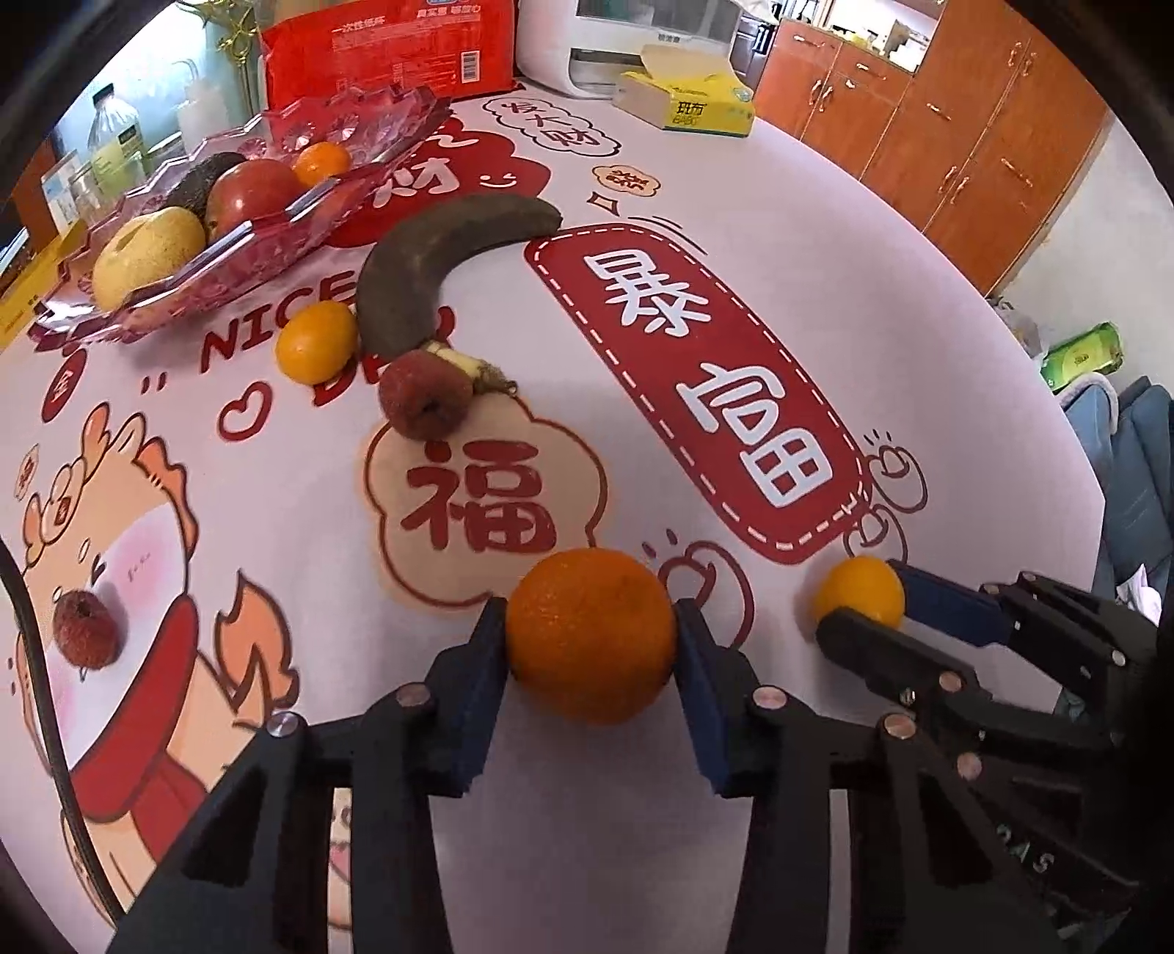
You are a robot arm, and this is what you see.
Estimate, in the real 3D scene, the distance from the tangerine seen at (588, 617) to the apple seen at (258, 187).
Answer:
239 mm
